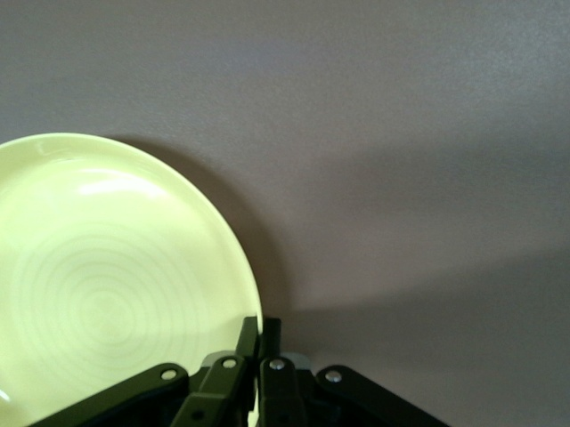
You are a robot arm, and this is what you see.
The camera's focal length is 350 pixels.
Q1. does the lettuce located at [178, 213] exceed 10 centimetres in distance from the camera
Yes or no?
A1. Not visible.

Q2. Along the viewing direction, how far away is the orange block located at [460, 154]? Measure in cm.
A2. Not in the image.

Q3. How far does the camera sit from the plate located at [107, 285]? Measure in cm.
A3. 17.1 centimetres.

